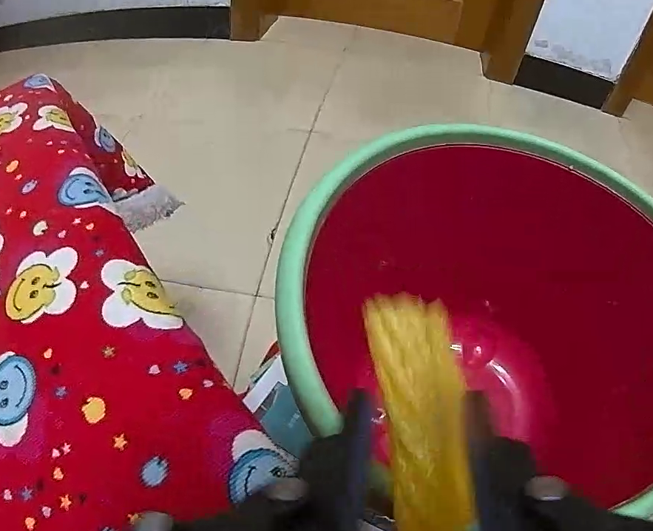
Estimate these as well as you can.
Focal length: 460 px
What's the range from the camera to the spot at pixel (319, 78)?
A) 0.80 m
B) 0.49 m
C) 2.08 m
D) 1.29 m
D
Not the pixel distance, the real one: how far is the spot at pixel (434, 17) from the spot at pixel (640, 92)?
A) 1.47 m
B) 0.88 m
B
Which one's nearer, the spot at pixel (198, 147) or the spot at pixel (434, 17)?
A) the spot at pixel (434, 17)
B) the spot at pixel (198, 147)
B
How far off is the spot at pixel (68, 454) from whoever took this picture?
A) 0.23 m
B) 0.12 m
B
Can you tell how far the spot at pixel (38, 215) is from the camera?
A) 0.18 m
B) 0.61 m
C) 0.33 m
D) 0.10 m
A
Give me the depth of the spot at pixel (254, 64).
A) 2.88 m
B) 1.32 m
B
